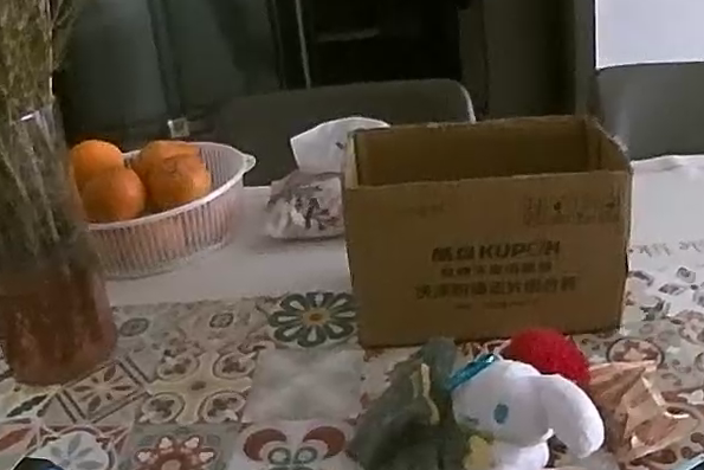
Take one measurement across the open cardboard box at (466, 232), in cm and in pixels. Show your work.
Real span ≈ 23.4 cm
Endpoints: (346, 241), (631, 220)
Span in the image = √((631 - 346)² + (241 - 220)²) = 286 px
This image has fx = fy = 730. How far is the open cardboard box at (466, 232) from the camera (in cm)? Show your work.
Distance = focal length × real span / span in the image = 730 × 23.4 / 286 = 59.7 cm
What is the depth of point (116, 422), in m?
0.576
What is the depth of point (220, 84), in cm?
189.7
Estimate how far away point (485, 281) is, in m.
0.600
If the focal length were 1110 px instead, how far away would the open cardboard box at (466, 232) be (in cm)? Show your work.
Distance = focal length × real span / span in the image = 1110 × 23.4 / 286 = 90.8 cm
